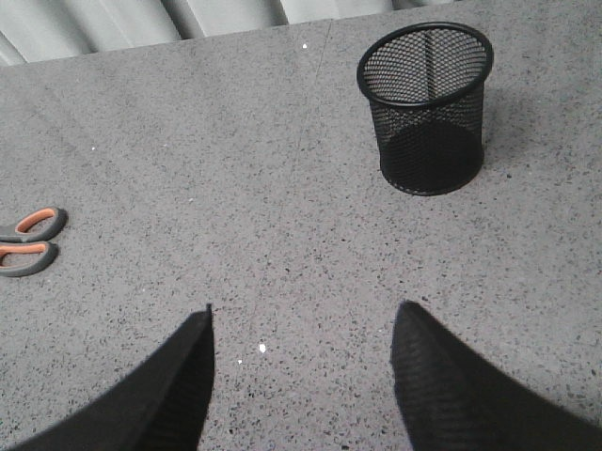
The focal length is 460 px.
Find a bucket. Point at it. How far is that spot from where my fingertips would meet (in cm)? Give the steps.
Where the fingertips would meet: at (307, 340), depth ≈ 11.7 cm
Bucket: at (428, 107), depth ≈ 28.6 cm
Ahead = object depth − fingertip depth = 28.6 − 11.7 = 16.9 cm
Right of the fingertips ≈ 7.6 cm
Down from the fingertips ≈ -9.9 cm
Straight-line distance = √(ahead² + right² + down²) = √(16.9² + 7.6² + (-9.9)²) = 21.0 cm
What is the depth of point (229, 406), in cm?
30.2
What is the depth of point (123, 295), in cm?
38.2
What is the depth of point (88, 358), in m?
0.354
